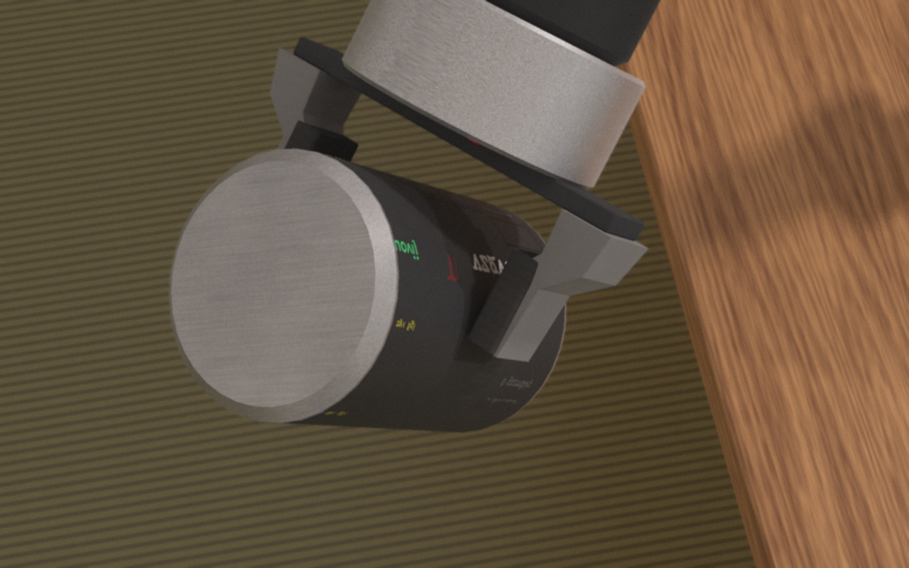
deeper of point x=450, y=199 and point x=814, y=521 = Point x=814, y=521.
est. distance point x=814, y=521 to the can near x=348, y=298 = 0.450 metres.
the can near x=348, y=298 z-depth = 0.459 metres.
